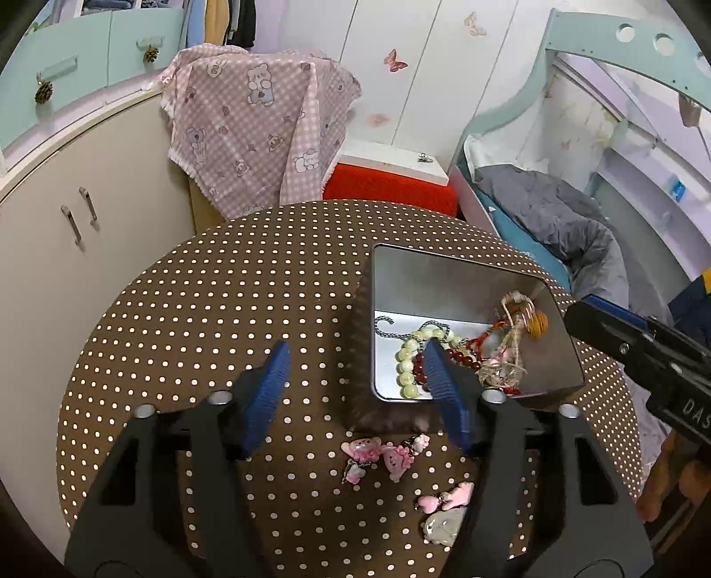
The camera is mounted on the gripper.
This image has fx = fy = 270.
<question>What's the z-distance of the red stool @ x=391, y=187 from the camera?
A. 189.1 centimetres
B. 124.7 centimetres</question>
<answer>B. 124.7 centimetres</answer>
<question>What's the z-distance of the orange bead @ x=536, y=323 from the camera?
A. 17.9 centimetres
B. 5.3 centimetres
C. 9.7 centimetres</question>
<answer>A. 17.9 centimetres</answer>
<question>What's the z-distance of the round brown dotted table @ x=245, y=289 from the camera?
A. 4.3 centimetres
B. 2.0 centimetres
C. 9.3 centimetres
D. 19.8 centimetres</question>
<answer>D. 19.8 centimetres</answer>
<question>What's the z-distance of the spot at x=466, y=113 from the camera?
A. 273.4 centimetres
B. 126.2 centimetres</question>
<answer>B. 126.2 centimetres</answer>
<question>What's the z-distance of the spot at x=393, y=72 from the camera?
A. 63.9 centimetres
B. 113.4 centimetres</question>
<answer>B. 113.4 centimetres</answer>
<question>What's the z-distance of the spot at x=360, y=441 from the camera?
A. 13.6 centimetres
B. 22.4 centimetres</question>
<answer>A. 13.6 centimetres</answer>
